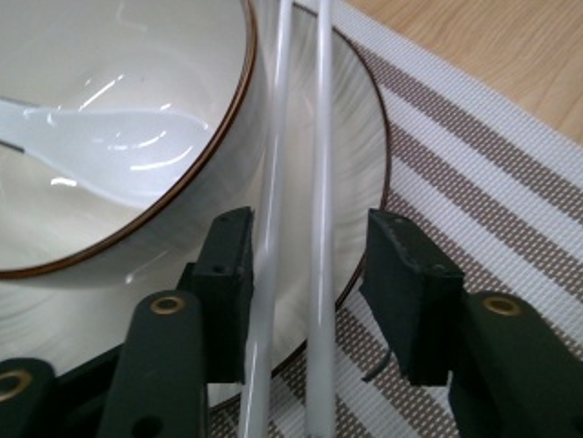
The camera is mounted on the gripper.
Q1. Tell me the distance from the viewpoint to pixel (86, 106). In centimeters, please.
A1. I'd say 15 centimeters.

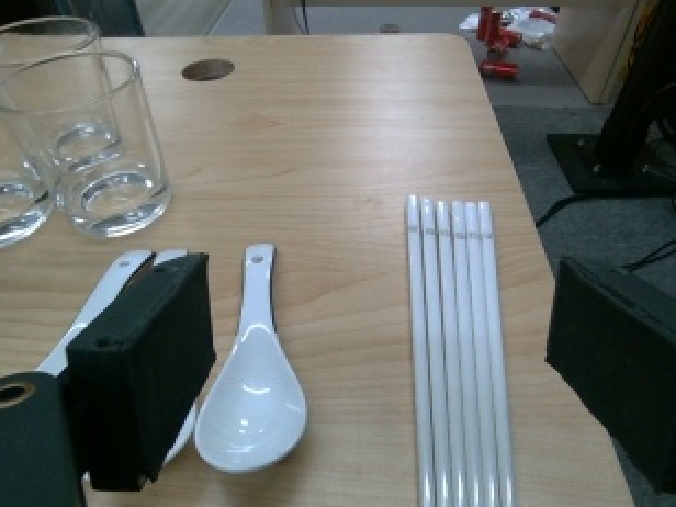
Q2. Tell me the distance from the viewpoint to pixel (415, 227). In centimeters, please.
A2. I'd say 27 centimeters.

